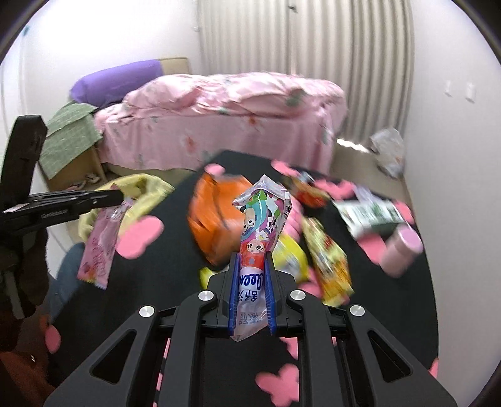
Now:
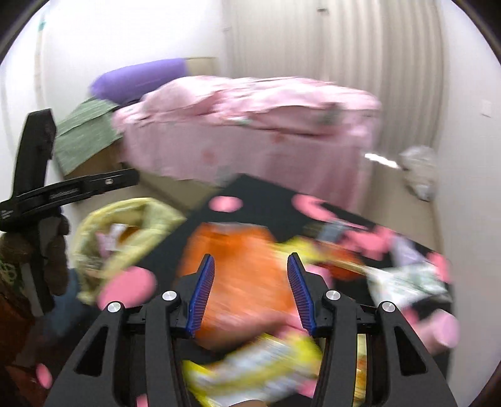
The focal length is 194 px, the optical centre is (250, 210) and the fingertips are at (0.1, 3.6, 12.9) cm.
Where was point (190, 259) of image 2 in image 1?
[196, 197]
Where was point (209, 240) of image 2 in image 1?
[209, 182]
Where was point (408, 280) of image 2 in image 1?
[371, 210]
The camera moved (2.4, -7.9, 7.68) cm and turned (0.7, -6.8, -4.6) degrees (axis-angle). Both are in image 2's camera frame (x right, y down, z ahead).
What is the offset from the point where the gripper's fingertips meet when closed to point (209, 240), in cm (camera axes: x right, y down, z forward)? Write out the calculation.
In image 1: (209, 182)
Lens distortion: small
Corrected for the turn = (209, 182) rotated by (-0.7, 6.8, 4.6) degrees = (235, 183)
Parallax in y = 183 - 240 = -57 px
Pixels from centre = 183 - 210 = -27 px
Depth = (focal length × move down - pixels from centre × move ahead) / parallax = (194 × (-7.9) - (-27) × 7.68) / (-57) = (-1532.6 - (-207.36)) / (-57) = -1325.24 / (-57) = 23.2 cm
Right of the camera = (x - centre x) × depth / focal length = (209 - 250) × 23.2 / 194 = -4.9 cm
Down from the camera = (y - centre y) × depth / focal length = (240 - 210) × 23.2 / 194 = 3.6 cm
From the fingertips = (right, down, depth) - fingertips = (-4.9, 3.6, 23.2) - (0.1, 3.6, 12.9) = (-5.0, 0.0, 10.3) cm
Between the fingers? no
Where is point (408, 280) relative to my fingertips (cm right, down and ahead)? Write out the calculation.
In image 1: (371, 210)
Lens distortion: too large to triangulate
Depth ≈ 19.9 cm
Right of the camera ≈ 23.0 cm
Down from the camera ≈ 10.3 cm
From the fingertips = (right, down, depth) - fingertips = (23.0, 10.3, 19.9) - (0.1, 3.6, 12.9) = (22.9, 6.7, 7.0) cm
Between the fingers? no
